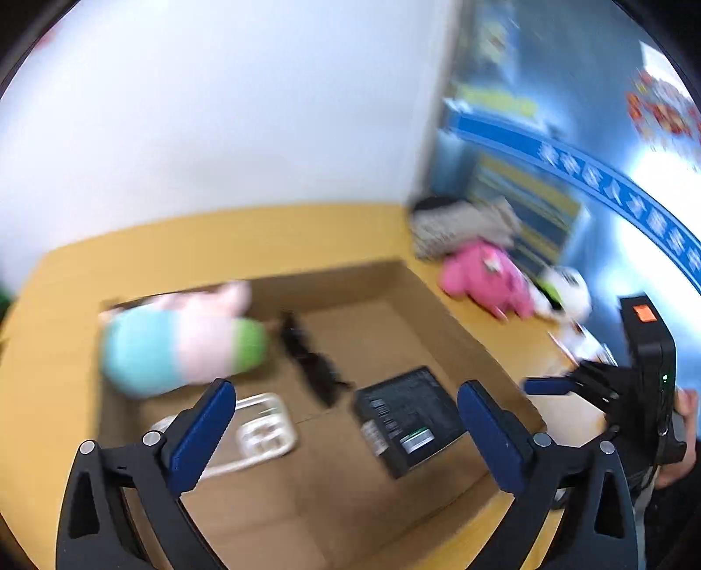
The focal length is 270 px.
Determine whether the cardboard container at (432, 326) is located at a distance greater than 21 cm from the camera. Yes
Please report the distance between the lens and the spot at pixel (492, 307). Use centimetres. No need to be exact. About 49 cm
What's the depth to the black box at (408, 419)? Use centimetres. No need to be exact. About 25 cm
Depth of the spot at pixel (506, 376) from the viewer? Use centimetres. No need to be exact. About 27 cm
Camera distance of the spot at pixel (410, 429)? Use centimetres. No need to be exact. About 24 cm
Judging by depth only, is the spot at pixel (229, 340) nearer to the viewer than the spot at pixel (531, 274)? Yes
